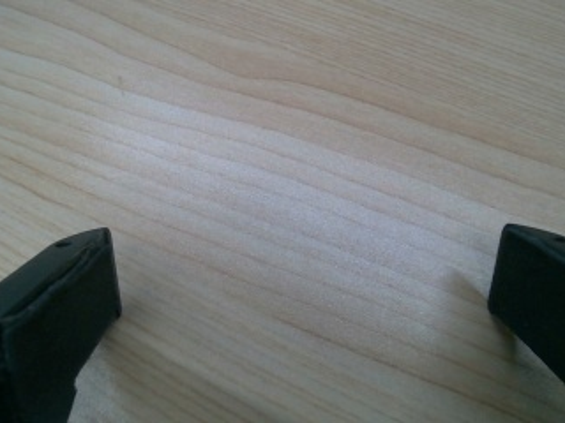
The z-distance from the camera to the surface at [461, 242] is 106 millimeters.
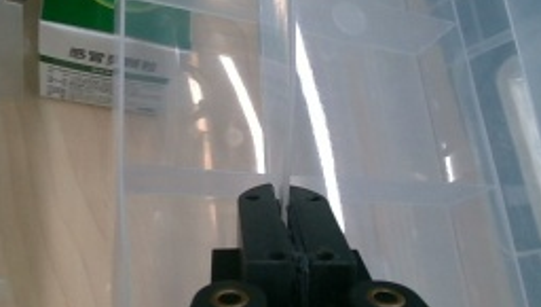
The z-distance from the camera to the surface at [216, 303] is 69 millimeters.
